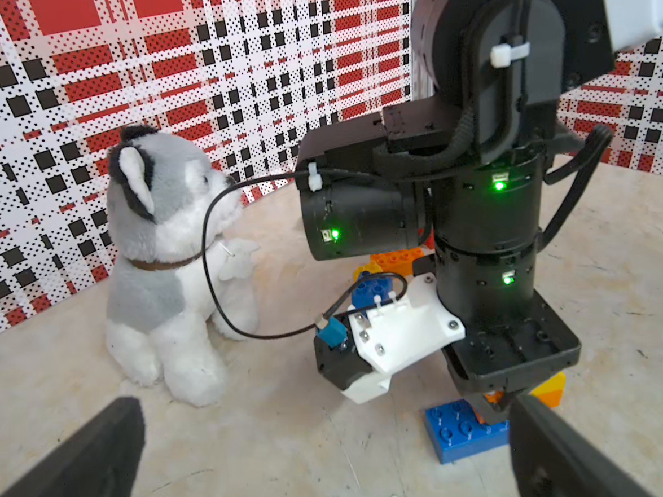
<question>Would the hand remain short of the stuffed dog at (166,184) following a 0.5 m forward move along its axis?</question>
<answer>nope</answer>
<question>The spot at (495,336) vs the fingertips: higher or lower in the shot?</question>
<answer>In the shot, the spot at (495,336) appears higher than the fingertips.</answer>
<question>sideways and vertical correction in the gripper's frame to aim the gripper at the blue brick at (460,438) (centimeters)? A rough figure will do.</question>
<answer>The in-plane displacement from the gripper axis to the blue brick at (460,438) amounts to 11 cm to the right and 19 cm down.</answer>
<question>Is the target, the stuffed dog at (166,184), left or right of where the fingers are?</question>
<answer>My answer: left.</answer>
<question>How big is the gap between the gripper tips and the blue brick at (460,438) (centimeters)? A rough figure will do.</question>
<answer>Estimated at 25 cm.</answer>
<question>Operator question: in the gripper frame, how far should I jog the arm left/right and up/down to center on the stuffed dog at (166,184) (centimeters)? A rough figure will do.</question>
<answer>The gripper should go 13 cm to the left and 4 cm down.</answer>
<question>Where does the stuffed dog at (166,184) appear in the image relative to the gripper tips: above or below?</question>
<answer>The stuffed dog at (166,184) appears above the gripper tips in the image.</answer>
